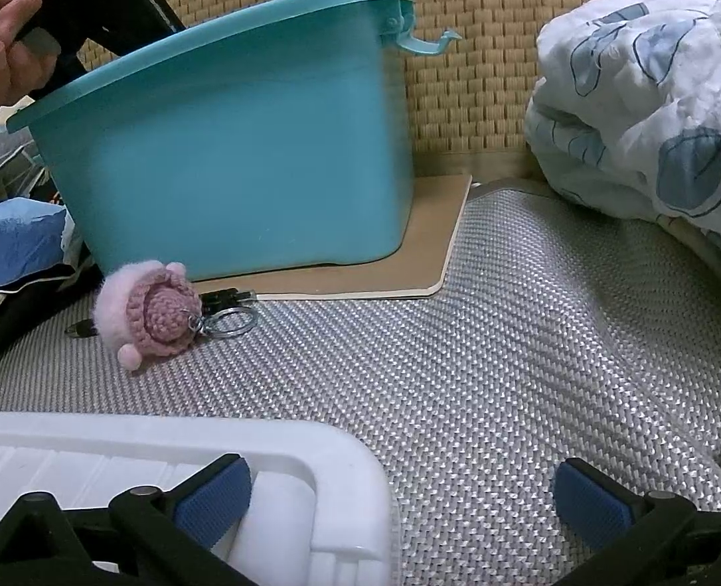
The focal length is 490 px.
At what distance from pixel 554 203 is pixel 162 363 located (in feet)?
0.848

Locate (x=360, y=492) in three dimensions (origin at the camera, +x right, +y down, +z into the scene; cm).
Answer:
(0.0, 5.6, 13.3)

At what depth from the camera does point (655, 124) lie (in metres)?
0.138

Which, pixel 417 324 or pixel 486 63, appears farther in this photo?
pixel 486 63

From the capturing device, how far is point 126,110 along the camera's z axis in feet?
0.806

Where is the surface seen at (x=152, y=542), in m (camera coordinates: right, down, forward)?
(-0.035, 0.039, 0.069)

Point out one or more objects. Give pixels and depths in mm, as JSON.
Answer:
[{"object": "white foam tray", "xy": [136, 458], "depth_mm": 170}, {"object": "pink crocheted keychain", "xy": [156, 315], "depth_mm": 232}, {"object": "bin", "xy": [241, 146], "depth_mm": 254}, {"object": "tan board", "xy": [434, 251], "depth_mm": 281}]

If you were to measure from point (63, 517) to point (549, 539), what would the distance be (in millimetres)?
119

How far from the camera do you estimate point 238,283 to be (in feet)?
0.988

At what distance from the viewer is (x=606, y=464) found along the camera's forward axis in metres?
0.129

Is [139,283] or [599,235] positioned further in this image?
[599,235]

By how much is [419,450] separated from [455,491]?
0.022 meters

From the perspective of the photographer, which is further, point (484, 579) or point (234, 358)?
point (234, 358)

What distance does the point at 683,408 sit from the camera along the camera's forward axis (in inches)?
5.50

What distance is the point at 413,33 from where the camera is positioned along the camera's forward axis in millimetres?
380

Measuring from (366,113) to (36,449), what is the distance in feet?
0.750

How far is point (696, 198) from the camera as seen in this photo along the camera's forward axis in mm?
129

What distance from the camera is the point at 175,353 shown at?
0.247 metres
